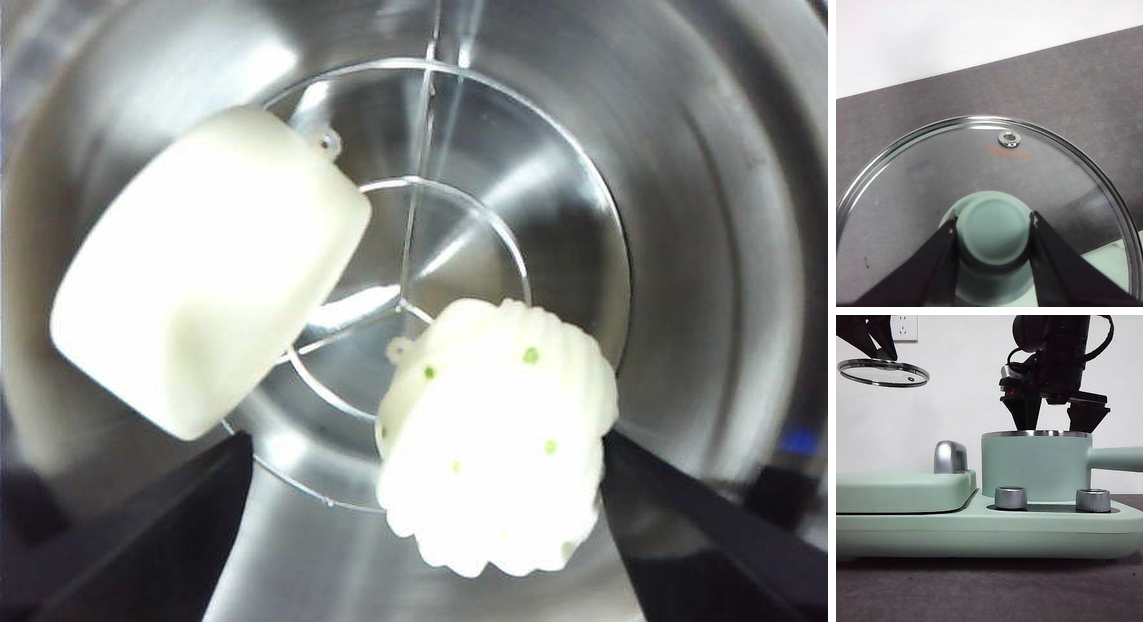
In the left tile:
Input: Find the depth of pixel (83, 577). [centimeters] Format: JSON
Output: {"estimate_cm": 7.2}
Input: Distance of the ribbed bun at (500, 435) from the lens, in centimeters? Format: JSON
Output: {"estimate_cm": 10.9}
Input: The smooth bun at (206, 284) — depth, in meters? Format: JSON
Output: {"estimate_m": 0.097}
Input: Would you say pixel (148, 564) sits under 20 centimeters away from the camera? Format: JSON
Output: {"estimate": true}
